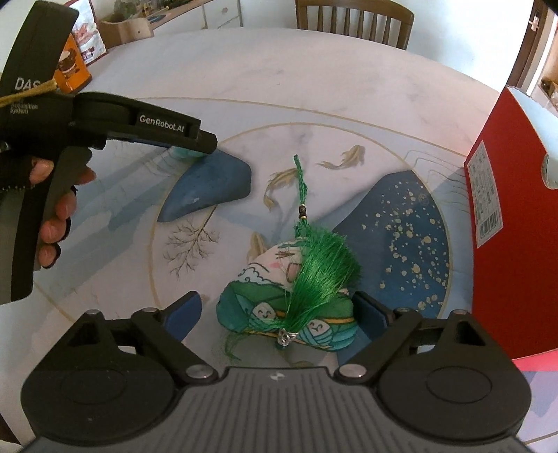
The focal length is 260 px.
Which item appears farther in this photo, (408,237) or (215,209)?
(215,209)

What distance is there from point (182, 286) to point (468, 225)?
24.5 centimetres

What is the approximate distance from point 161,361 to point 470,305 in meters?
0.21

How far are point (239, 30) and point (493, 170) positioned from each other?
0.54 metres

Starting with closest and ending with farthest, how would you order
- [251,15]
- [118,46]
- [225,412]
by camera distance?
[225,412]
[118,46]
[251,15]

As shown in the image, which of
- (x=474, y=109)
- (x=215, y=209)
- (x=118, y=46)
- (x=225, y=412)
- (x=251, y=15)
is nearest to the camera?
(x=225, y=412)

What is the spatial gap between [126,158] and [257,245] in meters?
0.19

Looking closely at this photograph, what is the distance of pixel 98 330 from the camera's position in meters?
0.06

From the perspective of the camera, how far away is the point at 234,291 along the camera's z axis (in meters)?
0.13

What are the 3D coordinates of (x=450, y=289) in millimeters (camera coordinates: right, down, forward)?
(133, 43, 165)

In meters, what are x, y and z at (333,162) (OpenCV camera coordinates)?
(0.051, -0.064, 0.227)

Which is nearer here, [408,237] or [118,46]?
[408,237]

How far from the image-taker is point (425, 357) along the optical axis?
0.06m

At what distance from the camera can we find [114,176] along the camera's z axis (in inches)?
9.45

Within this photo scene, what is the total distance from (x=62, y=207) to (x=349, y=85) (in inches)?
13.33

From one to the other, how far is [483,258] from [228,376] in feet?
0.67

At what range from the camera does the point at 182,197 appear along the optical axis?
0.715 feet

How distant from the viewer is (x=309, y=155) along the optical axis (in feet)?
0.76

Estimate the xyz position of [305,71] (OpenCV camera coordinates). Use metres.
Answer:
(0.041, -0.227, 0.316)

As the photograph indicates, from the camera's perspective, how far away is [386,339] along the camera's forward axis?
0.225 feet

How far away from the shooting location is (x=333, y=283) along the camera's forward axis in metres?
0.12

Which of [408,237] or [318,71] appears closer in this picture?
[408,237]

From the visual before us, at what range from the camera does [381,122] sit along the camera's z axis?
25.5 centimetres
